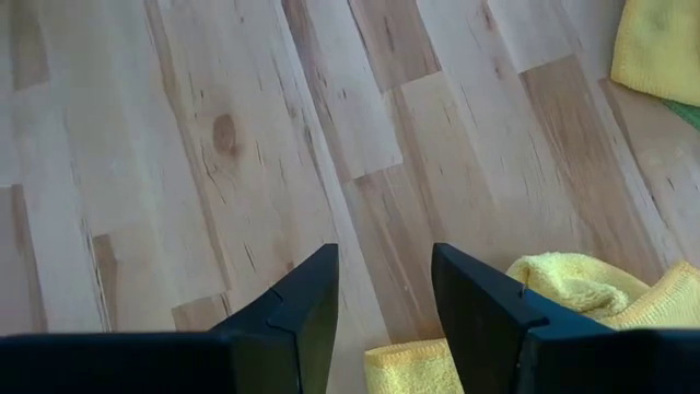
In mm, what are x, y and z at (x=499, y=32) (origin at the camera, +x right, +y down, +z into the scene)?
(94, -110, 234)

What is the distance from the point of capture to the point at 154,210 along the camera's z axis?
0.798 feet

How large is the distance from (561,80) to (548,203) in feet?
0.262

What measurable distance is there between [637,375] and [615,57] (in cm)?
24.2

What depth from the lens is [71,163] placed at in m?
0.254

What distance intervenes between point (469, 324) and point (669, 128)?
227mm

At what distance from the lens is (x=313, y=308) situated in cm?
6.8

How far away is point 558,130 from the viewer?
0.729 ft

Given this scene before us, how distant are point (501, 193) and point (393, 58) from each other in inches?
4.48

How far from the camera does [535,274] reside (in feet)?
0.628

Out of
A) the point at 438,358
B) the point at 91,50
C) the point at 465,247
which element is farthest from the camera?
the point at 91,50

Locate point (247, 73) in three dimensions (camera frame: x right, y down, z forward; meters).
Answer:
(-0.077, -0.087, 0.249)

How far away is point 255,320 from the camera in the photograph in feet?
0.199

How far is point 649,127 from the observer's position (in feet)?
0.711

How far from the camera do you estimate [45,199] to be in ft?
0.830

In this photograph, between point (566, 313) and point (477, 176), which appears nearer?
point (566, 313)

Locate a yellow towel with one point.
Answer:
[574,281]

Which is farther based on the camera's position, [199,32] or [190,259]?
[199,32]
